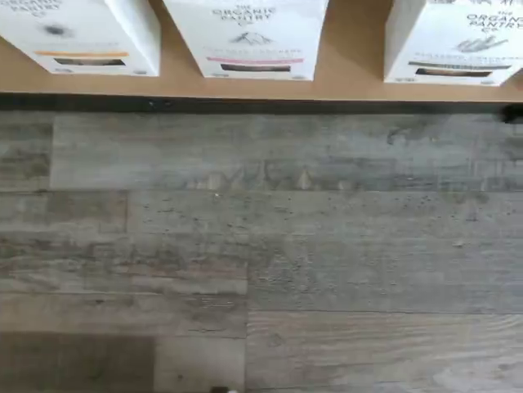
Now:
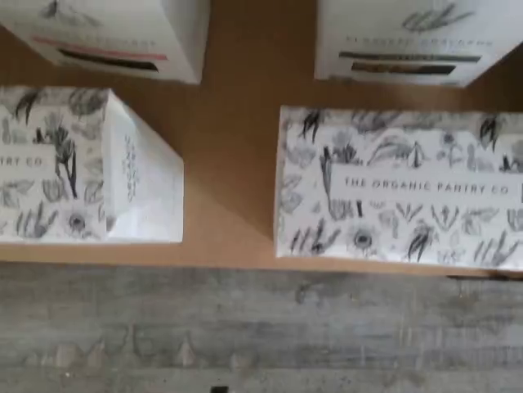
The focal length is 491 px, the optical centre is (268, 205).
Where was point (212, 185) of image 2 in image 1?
[333, 39]
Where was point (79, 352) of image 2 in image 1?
[225, 179]
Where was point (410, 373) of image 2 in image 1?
[477, 194]
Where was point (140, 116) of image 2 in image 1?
out of view
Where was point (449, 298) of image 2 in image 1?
[507, 138]
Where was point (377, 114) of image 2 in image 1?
out of view
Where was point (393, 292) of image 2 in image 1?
[463, 135]
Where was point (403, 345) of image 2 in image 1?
[471, 174]
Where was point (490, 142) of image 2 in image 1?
out of view
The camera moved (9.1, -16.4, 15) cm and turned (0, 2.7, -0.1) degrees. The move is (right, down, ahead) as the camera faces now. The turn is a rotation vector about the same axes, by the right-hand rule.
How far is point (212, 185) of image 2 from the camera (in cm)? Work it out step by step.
In image 1: (333, 39)
Lens distortion: small
Corrected for the turn = (333, 39) rotated by (0, -2.7, 0.1) degrees = (310, 40)
Disparity in y = 40 - 185 = -145 px
Pixels from centre = 40 - 205 = -165 px
Depth = (focal length × move down - pixels from centre × move ahead) / disparity = (491 × (-16.4) - (-165) × 15) / (-145) = (-8052.4 - (-2475)) / (-145) = -5577.4 / (-145) = 38.5 cm
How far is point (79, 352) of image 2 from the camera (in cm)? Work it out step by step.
In image 1: (225, 179)
Lens distortion: small
Corrected for the turn = (225, 179) rotated by (0, -2.7, 0.1) degrees = (202, 179)
Disparity in y = 179 - 352 = -173 px
Pixels from centre = 179 - 205 = -26 px
Depth = (focal length × move down - pixels from centre × move ahead) / disparity = (491 × (-16.4) - (-26) × 15) / (-173) = (-8052.4 - (-390)) / (-173) = -7662.4 / (-173) = 44.3 cm
